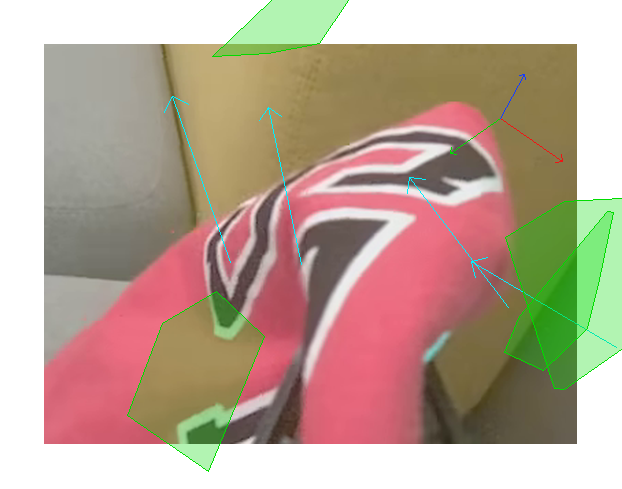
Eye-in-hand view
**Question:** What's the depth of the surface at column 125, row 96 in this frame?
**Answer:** About 65.0 centimeters.

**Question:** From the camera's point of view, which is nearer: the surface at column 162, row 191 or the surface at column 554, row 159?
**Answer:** The surface at column 554, row 159.

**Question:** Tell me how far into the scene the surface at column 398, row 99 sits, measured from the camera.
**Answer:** About 44.5 centimeters.

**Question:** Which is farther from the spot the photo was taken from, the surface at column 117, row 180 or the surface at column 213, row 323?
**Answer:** The surface at column 117, row 180.

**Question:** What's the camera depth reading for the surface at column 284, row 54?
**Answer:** About 45.7 centimeters.

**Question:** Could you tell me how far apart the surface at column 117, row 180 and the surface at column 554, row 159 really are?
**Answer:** About 33.9 centimeters.

